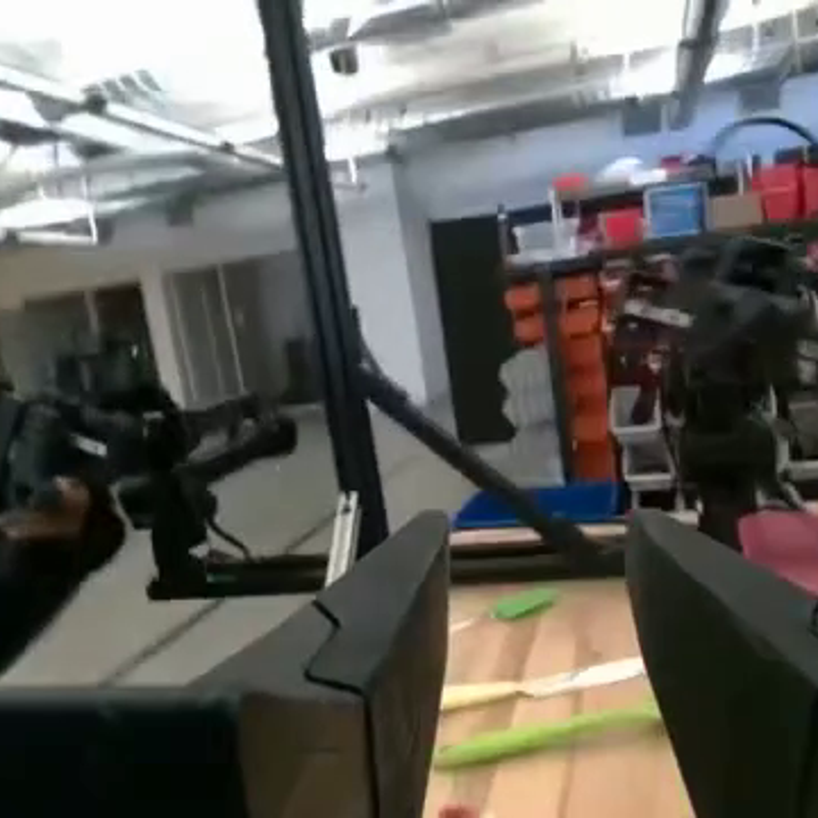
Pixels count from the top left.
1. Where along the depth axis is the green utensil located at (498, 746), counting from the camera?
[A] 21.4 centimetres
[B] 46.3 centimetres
[B] 46.3 centimetres
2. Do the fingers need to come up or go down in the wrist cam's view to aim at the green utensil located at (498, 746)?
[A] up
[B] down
[B] down
